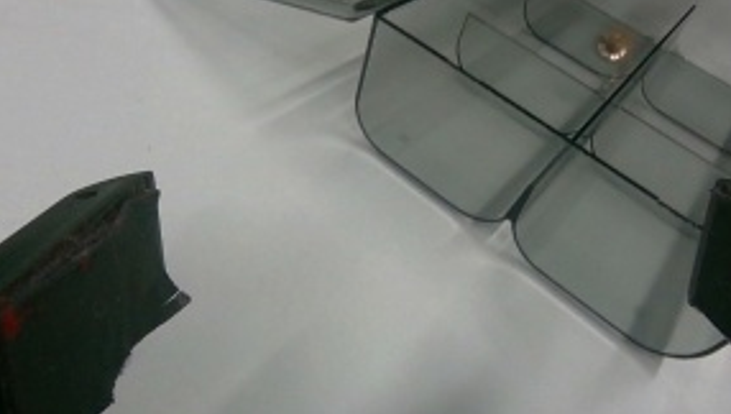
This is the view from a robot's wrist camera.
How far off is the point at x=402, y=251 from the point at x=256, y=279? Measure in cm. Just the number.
4.1

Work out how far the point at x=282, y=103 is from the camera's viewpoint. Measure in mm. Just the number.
187

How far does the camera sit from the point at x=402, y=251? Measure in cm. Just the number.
15.8

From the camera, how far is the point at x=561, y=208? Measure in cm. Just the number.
14.5

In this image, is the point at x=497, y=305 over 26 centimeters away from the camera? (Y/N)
N

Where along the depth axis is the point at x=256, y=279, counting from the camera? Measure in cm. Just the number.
14.3

